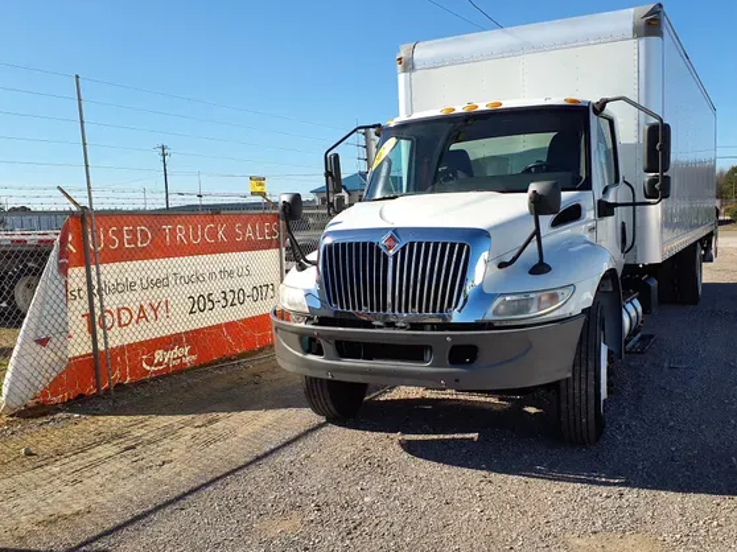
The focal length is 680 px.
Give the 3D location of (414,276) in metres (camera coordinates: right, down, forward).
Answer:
(0.28, 0.00, 4.23)

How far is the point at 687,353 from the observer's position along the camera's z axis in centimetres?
750

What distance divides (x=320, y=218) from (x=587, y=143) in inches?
222

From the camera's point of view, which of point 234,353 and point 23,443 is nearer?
point 23,443

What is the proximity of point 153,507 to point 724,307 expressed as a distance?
32.5 ft

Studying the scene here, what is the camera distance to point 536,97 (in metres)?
6.92

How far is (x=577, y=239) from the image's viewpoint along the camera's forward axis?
4786 mm

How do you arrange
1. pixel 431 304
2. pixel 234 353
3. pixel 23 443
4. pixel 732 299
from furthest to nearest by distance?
pixel 732 299, pixel 234 353, pixel 23 443, pixel 431 304

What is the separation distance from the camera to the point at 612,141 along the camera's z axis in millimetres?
5892

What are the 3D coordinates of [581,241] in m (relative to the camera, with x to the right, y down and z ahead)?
(1.52, -0.25, 4.81)

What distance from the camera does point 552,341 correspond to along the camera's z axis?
13.2 feet

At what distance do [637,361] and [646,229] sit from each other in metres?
1.43

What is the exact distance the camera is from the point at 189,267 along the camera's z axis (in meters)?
7.42

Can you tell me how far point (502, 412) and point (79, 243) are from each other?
13.2 feet

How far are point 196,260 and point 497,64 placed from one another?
3.84 metres

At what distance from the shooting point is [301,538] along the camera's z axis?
3498 mm

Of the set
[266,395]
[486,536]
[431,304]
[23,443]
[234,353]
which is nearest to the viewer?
[486,536]

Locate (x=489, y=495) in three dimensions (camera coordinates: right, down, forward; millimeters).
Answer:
(705, 1282, 3919)

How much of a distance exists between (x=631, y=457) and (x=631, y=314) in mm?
2470

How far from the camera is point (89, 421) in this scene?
573cm

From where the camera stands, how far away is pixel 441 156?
18.4 ft

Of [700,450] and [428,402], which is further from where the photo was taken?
[428,402]

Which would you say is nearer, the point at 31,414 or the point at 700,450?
the point at 700,450
